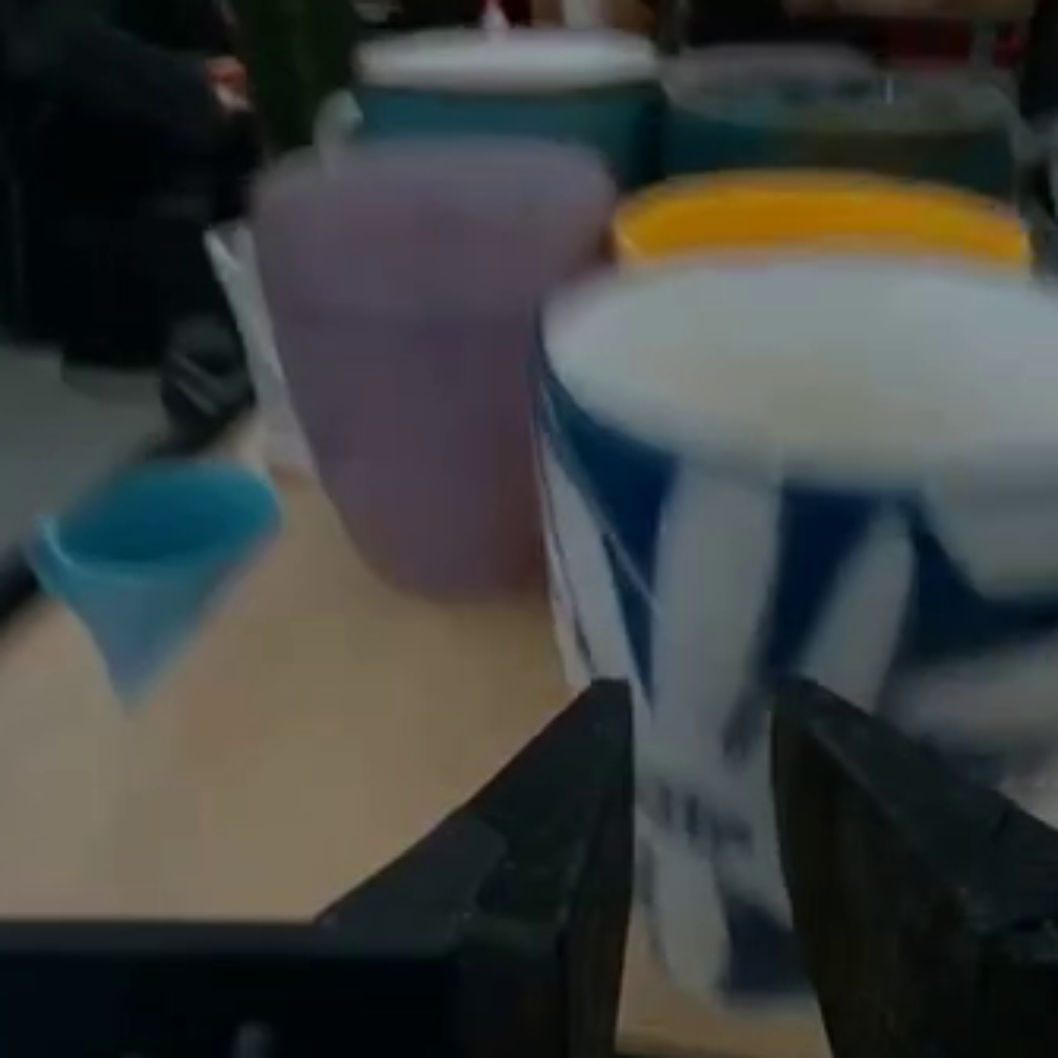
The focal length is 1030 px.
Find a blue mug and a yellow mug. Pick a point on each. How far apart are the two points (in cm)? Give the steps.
Blue mug: at (450, 83), depth ≈ 27.0 cm
Yellow mug: at (731, 210), depth ≈ 24.6 cm
Offset across the image ≈ 8.3 cm
Depth offset = 27.0 − 24.6 = 2.4 cm
Distance = √(offset across the image² + depth offset²) = √(8.3² + 2.4²) = 8.6 cm
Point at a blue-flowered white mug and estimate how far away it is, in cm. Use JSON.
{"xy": [851, 503], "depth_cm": 10.5}
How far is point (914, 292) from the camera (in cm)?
16.6
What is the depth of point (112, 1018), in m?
0.034
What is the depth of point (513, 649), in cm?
24.3
